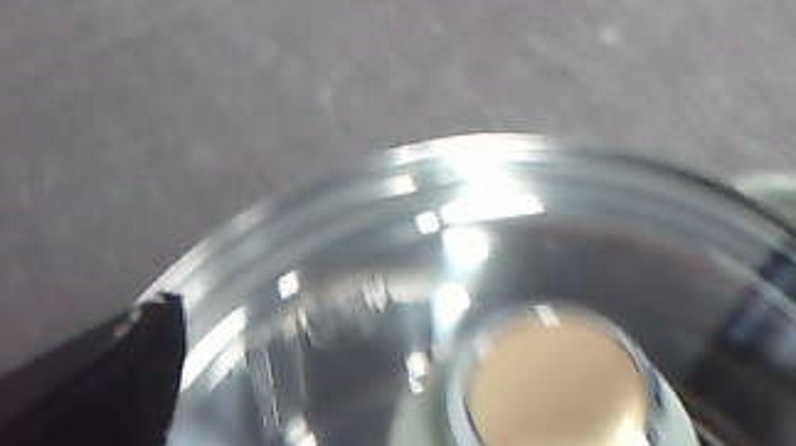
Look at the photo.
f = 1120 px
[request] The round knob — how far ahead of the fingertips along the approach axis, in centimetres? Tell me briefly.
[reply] 8.1cm more.
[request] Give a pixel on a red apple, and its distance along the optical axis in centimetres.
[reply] I can't find the red apple in this picture.
